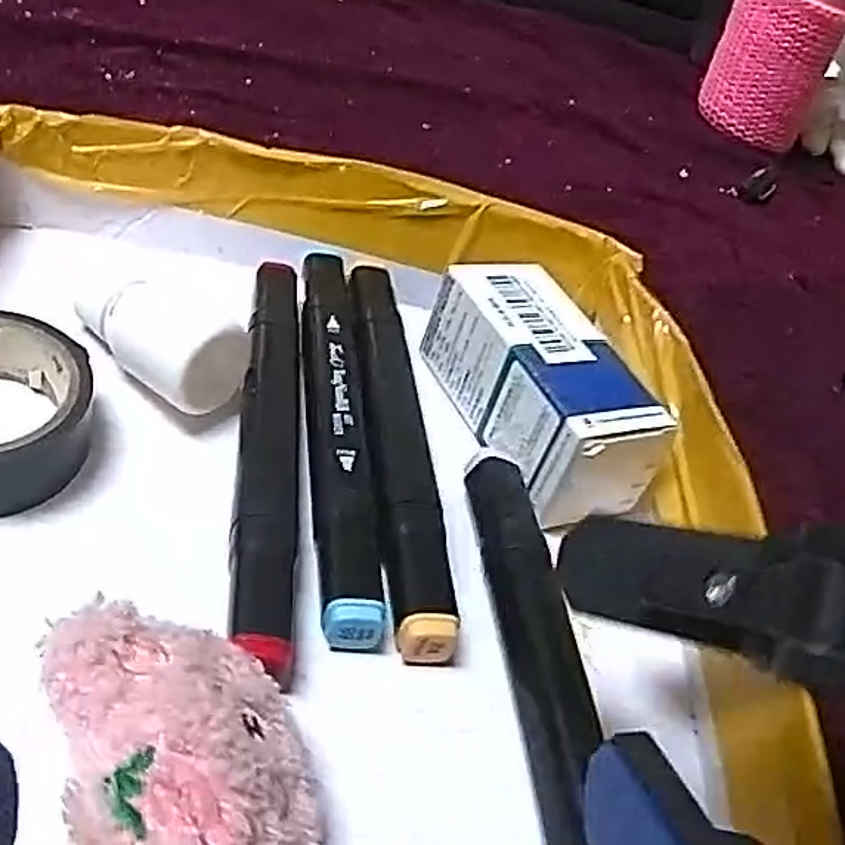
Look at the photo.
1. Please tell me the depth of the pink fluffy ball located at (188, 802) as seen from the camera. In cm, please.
13.3
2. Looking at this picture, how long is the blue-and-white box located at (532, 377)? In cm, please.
8.3
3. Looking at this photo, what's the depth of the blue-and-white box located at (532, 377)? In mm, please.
228
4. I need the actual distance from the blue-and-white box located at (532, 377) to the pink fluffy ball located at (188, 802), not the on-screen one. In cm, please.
14.5
